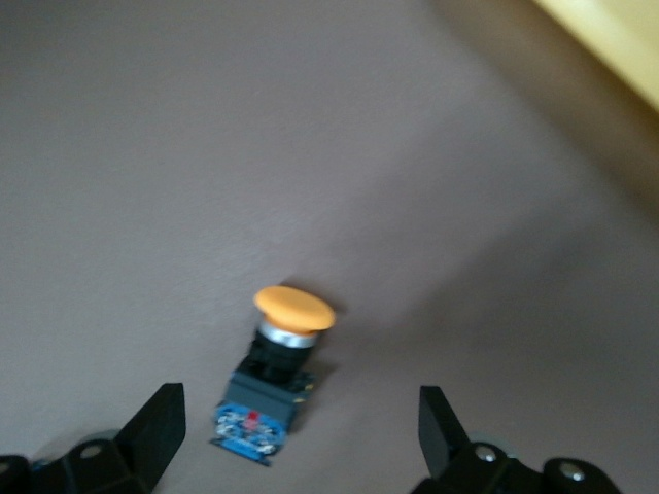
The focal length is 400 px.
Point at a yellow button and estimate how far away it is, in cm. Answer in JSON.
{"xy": [291, 309], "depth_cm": 18.6}
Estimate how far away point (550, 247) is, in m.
0.199
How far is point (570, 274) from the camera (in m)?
0.199
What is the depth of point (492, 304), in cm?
20.4
